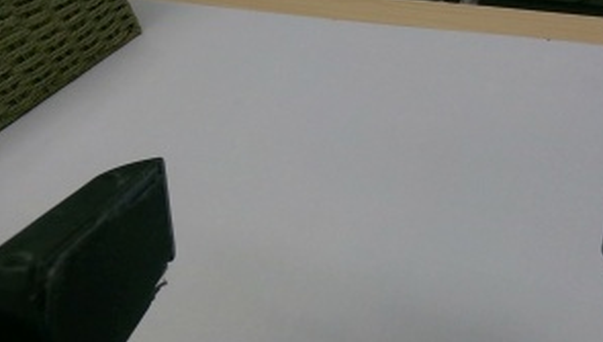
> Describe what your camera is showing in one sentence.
A mostly empty white surface with a pale wooden edge along the top, part of a green woven basket in the upper left corner, and a dark gripper finger reaching in from the lower left.
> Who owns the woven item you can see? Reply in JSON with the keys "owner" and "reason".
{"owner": null, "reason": "I can't tell who owns it from a photo."}
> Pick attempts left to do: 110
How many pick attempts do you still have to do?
110 pick attempts
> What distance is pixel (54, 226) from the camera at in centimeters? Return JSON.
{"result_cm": 6.8}
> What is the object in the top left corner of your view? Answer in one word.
Basket
